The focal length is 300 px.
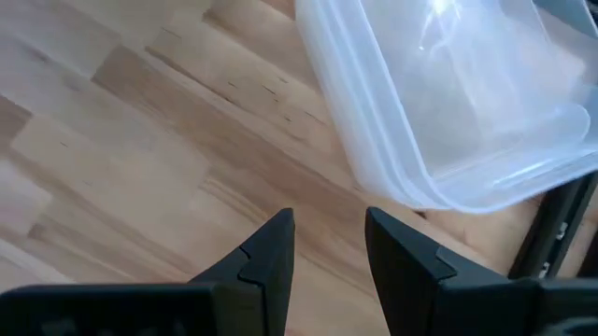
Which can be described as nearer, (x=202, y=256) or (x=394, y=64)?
(x=202, y=256)

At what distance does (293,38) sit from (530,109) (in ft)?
0.732

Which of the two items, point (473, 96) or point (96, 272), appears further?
point (473, 96)

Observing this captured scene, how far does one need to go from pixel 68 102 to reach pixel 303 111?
18.8cm

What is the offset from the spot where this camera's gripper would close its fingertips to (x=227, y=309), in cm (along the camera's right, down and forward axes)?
(-2.0, -0.1, -7.2)

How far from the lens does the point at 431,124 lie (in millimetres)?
266

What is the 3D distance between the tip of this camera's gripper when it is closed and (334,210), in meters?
0.142

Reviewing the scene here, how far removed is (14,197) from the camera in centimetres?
22.9

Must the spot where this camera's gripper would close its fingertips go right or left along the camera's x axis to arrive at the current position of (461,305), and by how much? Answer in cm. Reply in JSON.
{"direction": "right", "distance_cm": 1.7}

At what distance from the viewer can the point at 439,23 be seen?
0.904 feet

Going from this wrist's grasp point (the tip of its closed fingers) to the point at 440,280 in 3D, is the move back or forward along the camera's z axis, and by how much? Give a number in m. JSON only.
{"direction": "back", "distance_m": 0.049}

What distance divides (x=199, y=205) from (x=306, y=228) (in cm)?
8.7

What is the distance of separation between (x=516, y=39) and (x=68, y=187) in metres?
0.406

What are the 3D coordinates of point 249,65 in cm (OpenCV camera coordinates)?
(-4.6, -8.7, 25.7)

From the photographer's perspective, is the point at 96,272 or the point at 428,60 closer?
the point at 96,272

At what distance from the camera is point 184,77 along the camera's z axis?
25.1cm

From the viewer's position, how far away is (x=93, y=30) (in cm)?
24.8

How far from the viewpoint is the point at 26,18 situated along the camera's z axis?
0.802 ft

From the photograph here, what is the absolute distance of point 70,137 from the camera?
0.237 m

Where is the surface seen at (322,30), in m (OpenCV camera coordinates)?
(0.017, -0.122, 0.266)

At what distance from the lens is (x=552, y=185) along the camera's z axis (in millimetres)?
255

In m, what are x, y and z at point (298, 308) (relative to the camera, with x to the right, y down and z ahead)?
(-0.004, 0.109, 0.238)

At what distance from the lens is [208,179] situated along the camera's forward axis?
0.243 metres

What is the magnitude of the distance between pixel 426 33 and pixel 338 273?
225 mm

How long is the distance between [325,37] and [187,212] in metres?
0.187
